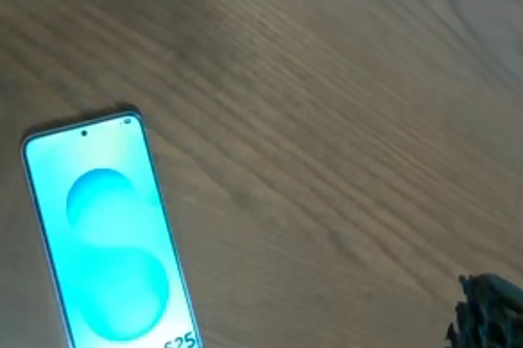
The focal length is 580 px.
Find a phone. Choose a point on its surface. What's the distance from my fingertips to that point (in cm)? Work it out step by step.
Where the fingertips would meet: pixel (194, 308), depth ≈ 9.5 cm
Phone: pixel (110, 244), depth ≈ 31.6 cm
Forward = object depth − fingertip depth = 31.6 − 9.5 = 22.1 cm
Right of the fingertips ≈ -4.8 cm
Down from the fingertips ≈ 4.4 cm
Straight-line distance = √(forward² + right² + down²) = √(22.1² + (-4.8)² + 4.4²) = 23.0 cm
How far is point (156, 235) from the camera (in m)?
0.33
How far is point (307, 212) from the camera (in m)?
0.39
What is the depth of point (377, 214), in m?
0.41
